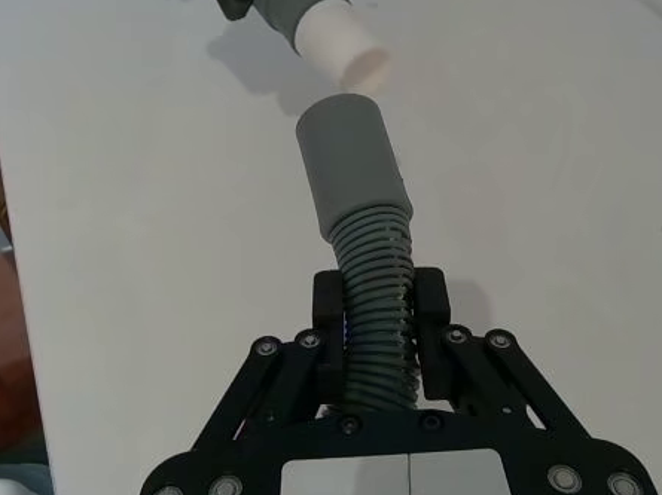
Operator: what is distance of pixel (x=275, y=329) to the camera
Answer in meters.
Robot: 0.261 meters
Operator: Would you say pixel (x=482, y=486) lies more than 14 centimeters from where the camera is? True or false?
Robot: False
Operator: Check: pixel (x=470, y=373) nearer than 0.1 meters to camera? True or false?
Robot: False
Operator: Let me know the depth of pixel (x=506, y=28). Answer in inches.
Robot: 15.5 inches
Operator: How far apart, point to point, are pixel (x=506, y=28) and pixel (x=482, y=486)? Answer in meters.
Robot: 0.362 meters
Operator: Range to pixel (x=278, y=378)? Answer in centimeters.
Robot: 14.2 centimeters
